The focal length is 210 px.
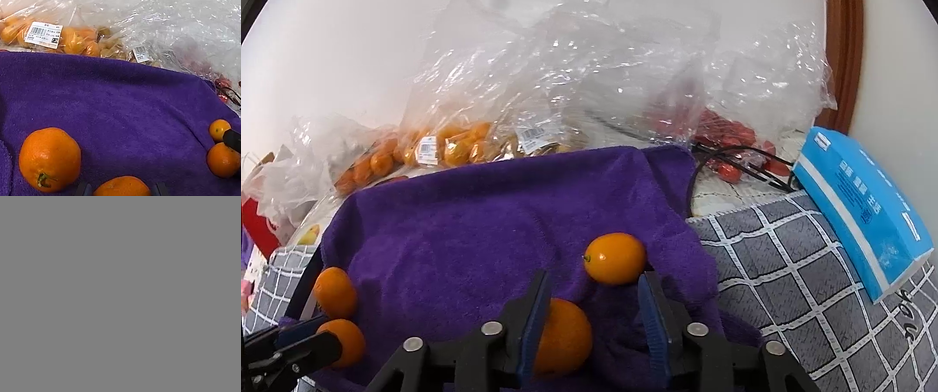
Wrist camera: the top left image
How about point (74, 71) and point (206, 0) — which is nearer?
point (74, 71)

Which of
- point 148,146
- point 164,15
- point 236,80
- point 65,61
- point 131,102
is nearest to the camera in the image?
point 148,146

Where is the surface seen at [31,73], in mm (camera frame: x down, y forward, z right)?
(-30, 210, -97)

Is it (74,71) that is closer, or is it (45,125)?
(45,125)

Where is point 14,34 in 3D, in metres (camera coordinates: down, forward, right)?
(-0.107, 0.282, -0.164)

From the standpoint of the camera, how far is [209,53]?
0.34 m

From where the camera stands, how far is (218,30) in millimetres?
304

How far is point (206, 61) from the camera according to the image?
1.153 feet

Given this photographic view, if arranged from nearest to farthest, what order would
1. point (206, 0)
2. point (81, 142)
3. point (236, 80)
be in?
1. point (81, 142)
2. point (206, 0)
3. point (236, 80)

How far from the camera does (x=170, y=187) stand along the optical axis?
0.554 ft

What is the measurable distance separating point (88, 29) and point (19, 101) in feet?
0.59

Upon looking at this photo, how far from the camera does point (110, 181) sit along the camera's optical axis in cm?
11.4

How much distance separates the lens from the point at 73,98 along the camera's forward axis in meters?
0.23

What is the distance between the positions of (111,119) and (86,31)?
0.17 metres

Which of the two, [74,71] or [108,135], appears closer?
[108,135]

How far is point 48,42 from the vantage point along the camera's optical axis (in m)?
0.29

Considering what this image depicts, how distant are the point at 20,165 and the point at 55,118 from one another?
0.08m

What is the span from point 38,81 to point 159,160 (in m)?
0.15

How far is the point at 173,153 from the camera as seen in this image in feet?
0.68

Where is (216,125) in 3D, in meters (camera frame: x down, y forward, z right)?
(0.032, 0.250, 0.127)

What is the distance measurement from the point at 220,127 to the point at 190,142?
0.166 feet

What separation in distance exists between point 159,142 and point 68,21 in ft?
0.75

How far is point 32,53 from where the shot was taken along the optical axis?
211mm
